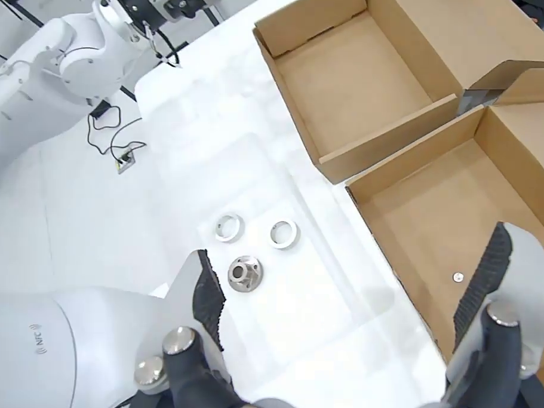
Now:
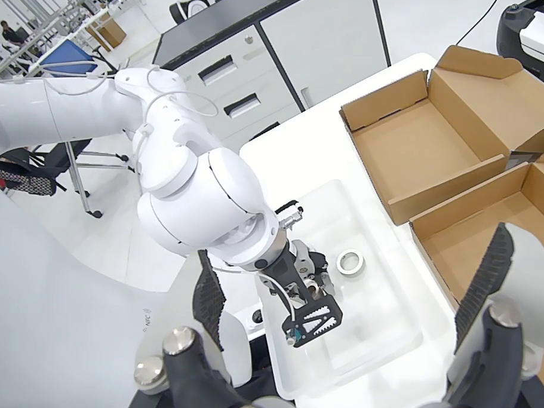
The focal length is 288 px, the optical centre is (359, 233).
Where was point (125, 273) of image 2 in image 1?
[44, 237]
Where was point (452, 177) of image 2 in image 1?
[395, 126]
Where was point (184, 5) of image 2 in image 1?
out of view
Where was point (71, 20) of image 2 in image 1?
out of view
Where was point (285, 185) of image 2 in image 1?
[194, 137]
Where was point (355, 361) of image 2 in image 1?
[295, 344]
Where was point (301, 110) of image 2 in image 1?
[214, 24]
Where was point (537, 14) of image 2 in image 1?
out of view
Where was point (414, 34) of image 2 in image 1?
out of view
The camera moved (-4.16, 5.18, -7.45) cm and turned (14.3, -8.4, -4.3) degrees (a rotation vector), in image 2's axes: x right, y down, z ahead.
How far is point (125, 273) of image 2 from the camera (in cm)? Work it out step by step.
Same point in image 1: (44, 237)
Lens distortion: too large to triangulate
Depth: about 182.6 cm
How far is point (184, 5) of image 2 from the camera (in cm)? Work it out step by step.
Same point in image 1: out of view, so can't triangulate
Depth: about 182.3 cm
